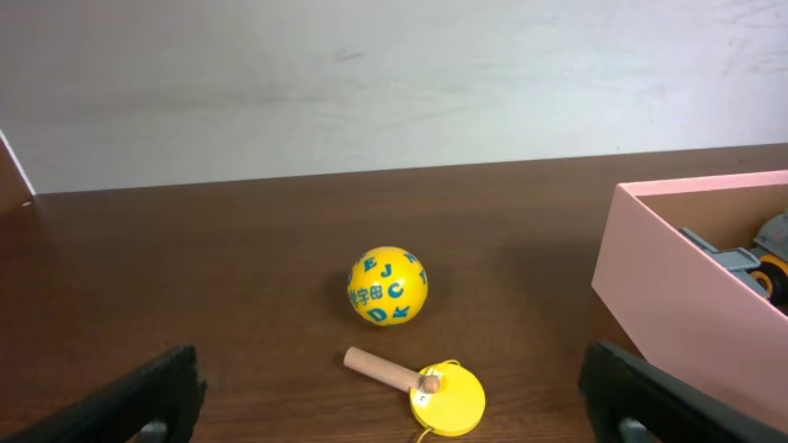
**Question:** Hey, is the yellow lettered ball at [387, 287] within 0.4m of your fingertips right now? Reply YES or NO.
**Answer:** YES

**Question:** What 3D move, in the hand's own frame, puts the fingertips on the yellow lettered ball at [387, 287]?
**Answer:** 0.005m left / 0.104m down / 0.178m forward

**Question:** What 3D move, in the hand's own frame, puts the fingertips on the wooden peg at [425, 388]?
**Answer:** 0.021m right / 0.144m down / 0.119m forward

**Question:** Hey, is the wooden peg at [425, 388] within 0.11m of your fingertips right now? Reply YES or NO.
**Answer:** NO

